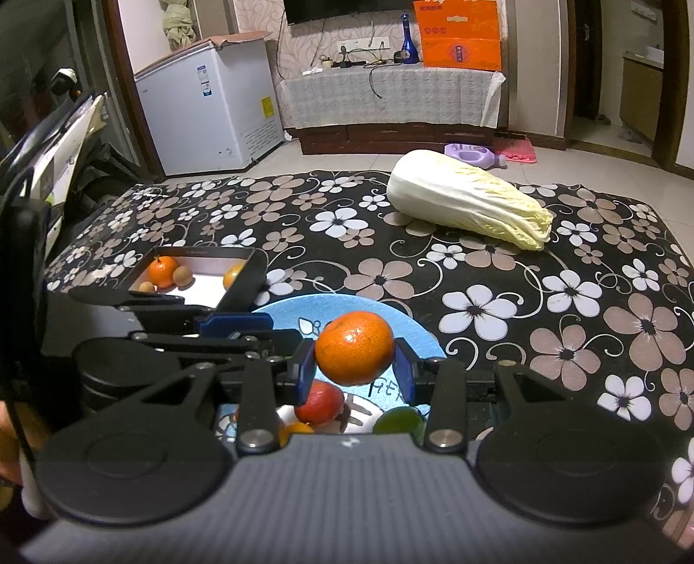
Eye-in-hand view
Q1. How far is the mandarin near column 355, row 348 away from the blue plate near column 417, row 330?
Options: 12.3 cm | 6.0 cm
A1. 12.3 cm

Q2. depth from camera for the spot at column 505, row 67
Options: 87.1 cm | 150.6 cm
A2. 150.6 cm

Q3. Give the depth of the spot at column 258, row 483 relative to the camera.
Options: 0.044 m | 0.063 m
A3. 0.044 m

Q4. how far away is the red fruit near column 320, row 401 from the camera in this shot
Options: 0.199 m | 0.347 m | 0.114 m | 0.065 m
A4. 0.199 m

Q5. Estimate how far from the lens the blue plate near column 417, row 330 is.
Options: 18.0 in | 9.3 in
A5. 9.3 in

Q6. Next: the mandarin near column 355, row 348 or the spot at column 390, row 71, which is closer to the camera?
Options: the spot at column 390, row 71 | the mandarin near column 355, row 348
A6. the mandarin near column 355, row 348

